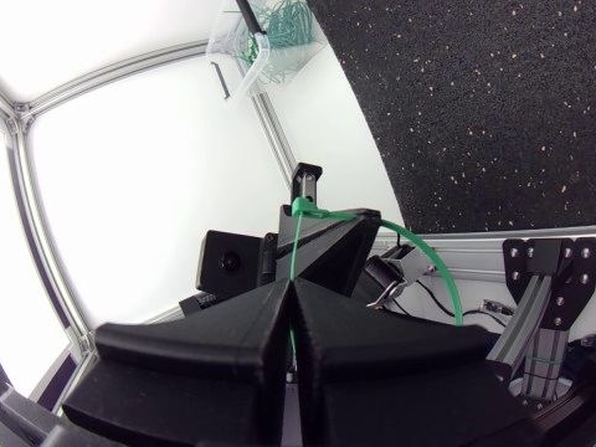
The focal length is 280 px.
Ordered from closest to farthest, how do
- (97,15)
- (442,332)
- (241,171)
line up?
(442,332), (97,15), (241,171)

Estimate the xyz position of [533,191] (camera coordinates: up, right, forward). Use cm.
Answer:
(3.8, 32.3, 28.5)

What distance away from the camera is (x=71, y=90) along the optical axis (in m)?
0.536

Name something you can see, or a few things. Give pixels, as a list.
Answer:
- tie (297, 236)

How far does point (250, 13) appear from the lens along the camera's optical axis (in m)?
0.381

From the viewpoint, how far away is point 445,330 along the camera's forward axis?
0.052 meters

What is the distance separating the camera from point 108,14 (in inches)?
15.53

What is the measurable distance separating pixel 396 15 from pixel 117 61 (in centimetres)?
74.1

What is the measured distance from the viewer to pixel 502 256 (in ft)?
1.139

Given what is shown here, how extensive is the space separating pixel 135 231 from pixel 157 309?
0.734ft

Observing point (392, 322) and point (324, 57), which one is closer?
point (392, 322)

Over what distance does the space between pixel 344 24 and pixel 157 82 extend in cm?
57.1

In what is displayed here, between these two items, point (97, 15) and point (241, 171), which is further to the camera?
point (241, 171)

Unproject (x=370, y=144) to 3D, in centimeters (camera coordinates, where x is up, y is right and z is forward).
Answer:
(16.0, 14.9, 54.7)

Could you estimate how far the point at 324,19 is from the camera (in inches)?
17.89

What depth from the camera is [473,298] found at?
1.518 ft

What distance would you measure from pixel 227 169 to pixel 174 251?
279 millimetres

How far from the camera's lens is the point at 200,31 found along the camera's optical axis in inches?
26.27
